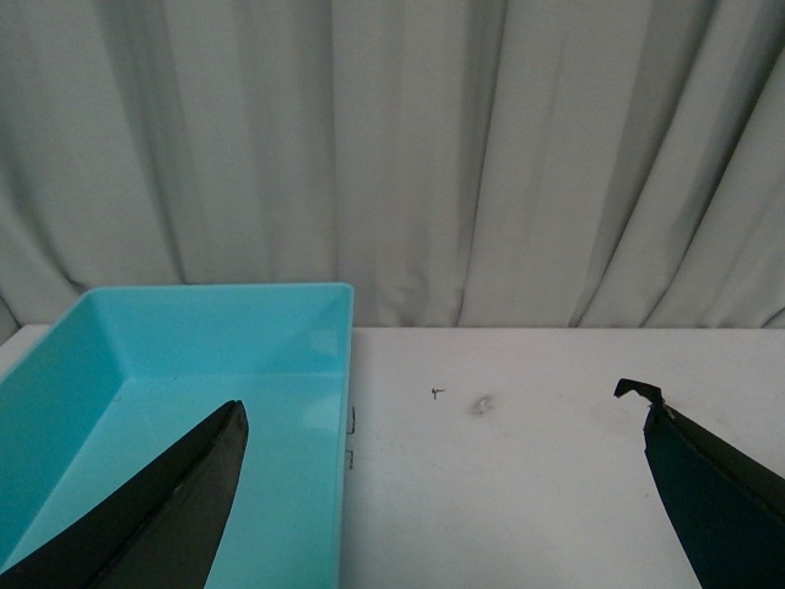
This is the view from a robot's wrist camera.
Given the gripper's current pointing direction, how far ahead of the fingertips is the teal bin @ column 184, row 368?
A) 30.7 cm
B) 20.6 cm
A)
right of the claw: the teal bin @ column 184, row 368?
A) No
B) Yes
A)
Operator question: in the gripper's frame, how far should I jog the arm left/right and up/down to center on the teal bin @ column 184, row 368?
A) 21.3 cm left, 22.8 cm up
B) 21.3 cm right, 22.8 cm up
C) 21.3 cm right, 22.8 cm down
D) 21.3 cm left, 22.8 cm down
D)
